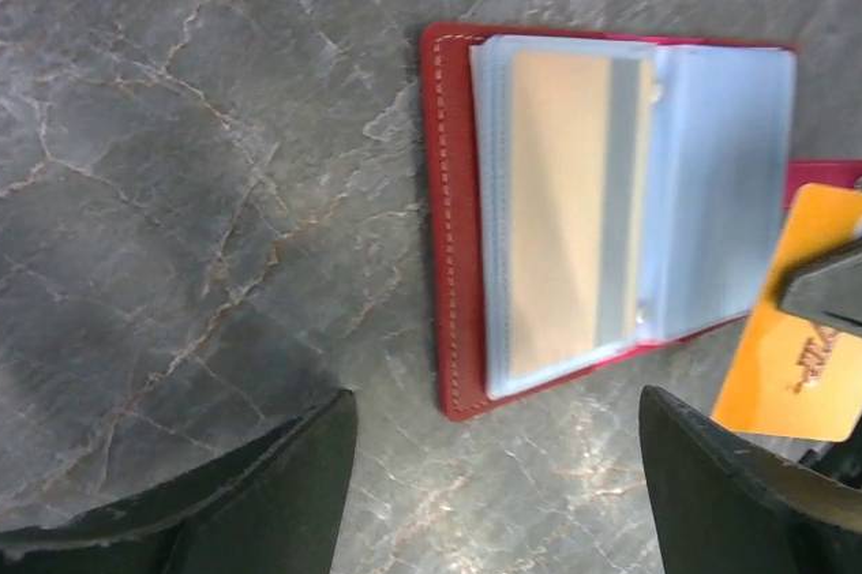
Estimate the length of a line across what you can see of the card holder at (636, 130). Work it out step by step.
Actual size ≈ 9.5 cm
Edges: (631, 43), (645, 344)
Size in pixels = √((645 - 631)² + (344 - 43)²) = 301 px
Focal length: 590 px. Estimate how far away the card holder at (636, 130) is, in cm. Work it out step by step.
Depth = focal length · actual size / size in pixels = 590 · 9.5 / 301 = 18.6 cm
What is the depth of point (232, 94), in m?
0.119
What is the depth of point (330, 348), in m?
0.146
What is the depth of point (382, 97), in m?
0.137
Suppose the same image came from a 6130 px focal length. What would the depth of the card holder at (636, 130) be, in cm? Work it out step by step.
Depth = focal length · actual size / size in pixels = 6130 · 9.5 / 301 = 193.5 cm
